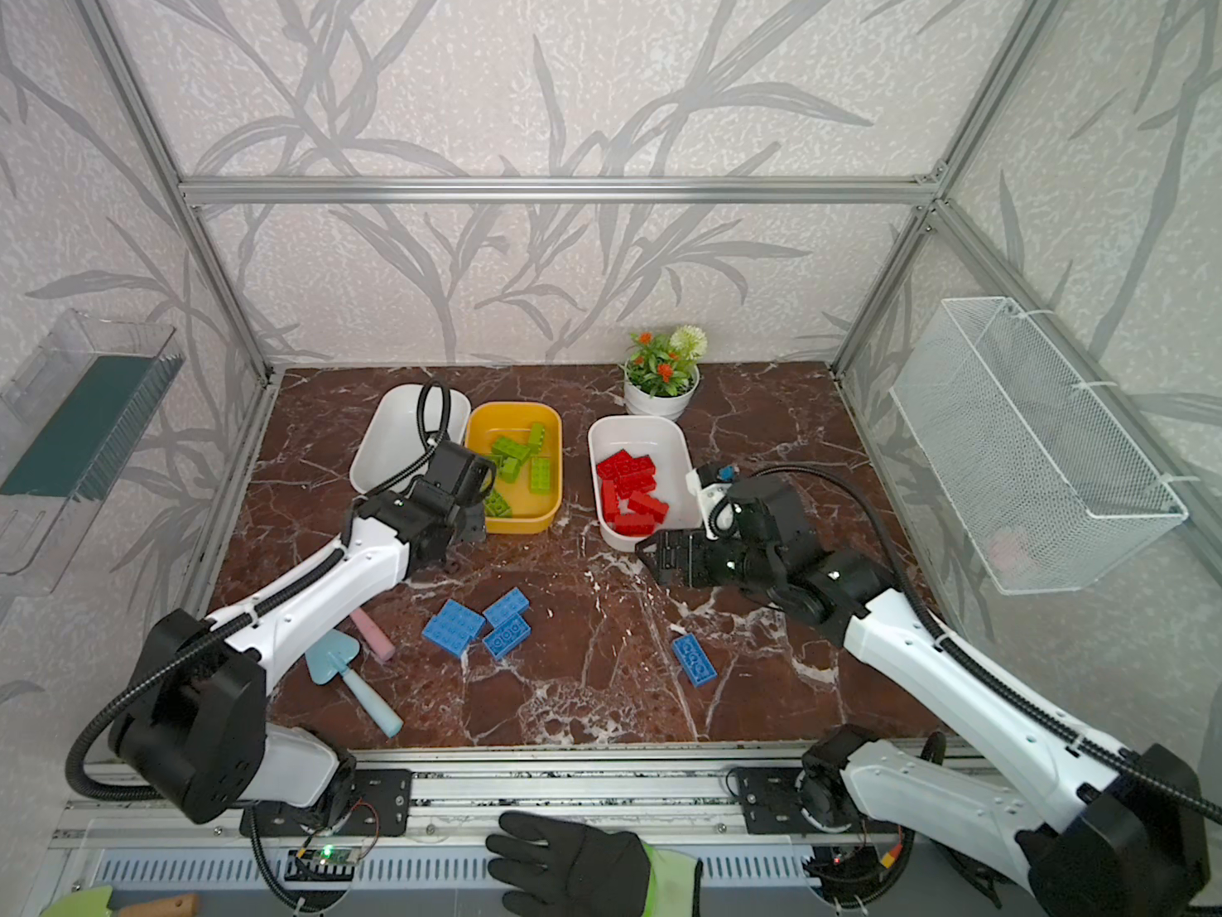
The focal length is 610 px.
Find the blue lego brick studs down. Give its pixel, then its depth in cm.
(507, 634), 87.0 cm
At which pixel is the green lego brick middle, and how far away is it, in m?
(541, 481), 1.033 m
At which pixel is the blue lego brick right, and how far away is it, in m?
(696, 664), 0.843 m
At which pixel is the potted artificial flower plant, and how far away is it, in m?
(661, 374), 1.017 m
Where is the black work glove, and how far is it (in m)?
(535, 860), 0.700 m
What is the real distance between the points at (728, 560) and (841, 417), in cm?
63.0
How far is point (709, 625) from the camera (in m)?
0.896
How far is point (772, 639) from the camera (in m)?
0.884
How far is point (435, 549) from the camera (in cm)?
62.4
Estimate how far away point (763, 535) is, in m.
0.617
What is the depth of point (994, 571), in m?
0.735
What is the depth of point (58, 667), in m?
0.746
